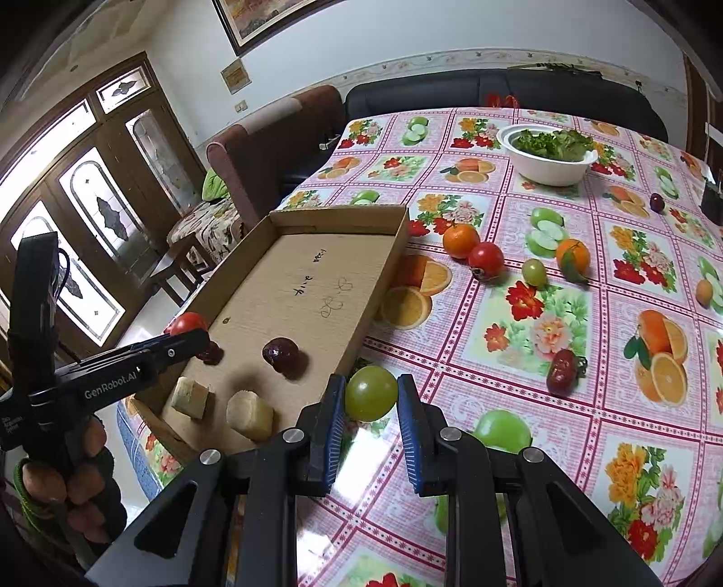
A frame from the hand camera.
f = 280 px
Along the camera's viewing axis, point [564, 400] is 14.6 centimetres out.
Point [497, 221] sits 27.2 centimetres from the camera.
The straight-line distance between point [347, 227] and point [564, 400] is 28.2 centimetres.
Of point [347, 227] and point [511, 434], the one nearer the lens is point [511, 434].
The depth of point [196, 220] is 195.0 centimetres.
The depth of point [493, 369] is 17.9 centimetres.
